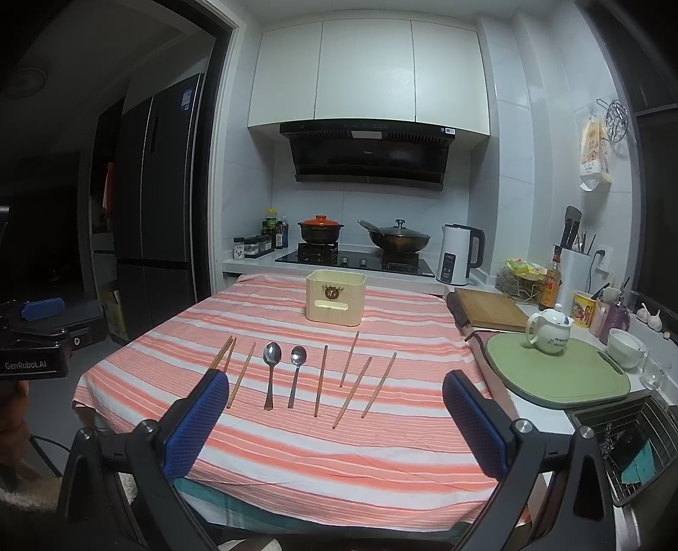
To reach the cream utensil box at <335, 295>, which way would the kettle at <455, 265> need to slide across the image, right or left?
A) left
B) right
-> A)
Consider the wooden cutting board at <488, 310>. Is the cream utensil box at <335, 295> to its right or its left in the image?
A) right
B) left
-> B)
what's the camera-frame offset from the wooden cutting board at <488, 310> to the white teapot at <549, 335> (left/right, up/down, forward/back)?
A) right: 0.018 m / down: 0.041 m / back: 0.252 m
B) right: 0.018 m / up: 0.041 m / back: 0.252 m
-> A)
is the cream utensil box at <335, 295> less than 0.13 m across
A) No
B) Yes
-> A)
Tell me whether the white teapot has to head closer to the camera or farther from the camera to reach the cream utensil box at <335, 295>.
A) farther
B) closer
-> A)
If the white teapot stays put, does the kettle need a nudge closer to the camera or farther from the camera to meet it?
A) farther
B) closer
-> B)
